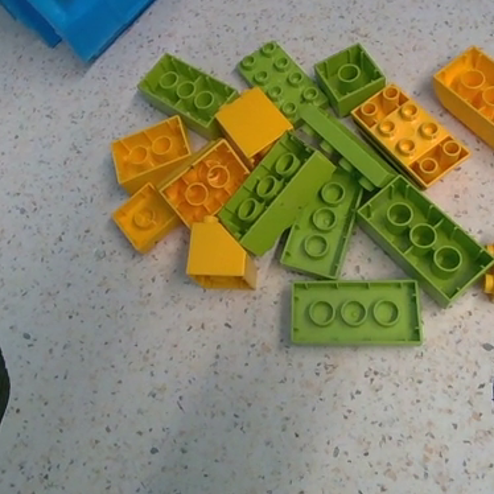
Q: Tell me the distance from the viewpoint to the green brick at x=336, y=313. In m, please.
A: 0.264
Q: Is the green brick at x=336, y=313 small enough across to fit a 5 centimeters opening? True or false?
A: true
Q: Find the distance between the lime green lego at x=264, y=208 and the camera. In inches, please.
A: 11.0
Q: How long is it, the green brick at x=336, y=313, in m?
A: 0.064
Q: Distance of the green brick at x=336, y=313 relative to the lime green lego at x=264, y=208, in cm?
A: 6.6
